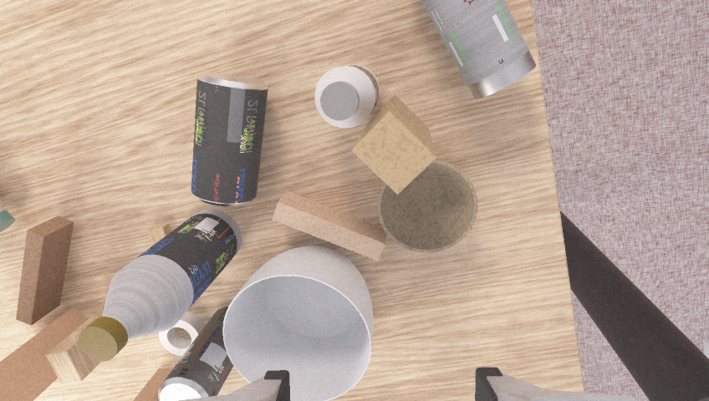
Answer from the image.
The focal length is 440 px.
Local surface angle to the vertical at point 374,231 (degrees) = 0
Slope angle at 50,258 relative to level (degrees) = 90
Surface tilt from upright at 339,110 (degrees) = 90
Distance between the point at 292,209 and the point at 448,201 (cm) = 16.3
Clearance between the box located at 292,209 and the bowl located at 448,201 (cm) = 1.0
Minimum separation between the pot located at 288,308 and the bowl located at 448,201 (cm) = 5.5
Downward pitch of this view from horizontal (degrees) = 71
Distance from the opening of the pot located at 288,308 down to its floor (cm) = 9.3
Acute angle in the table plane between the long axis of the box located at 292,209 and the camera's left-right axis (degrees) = 20
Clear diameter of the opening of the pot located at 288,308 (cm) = 14.6
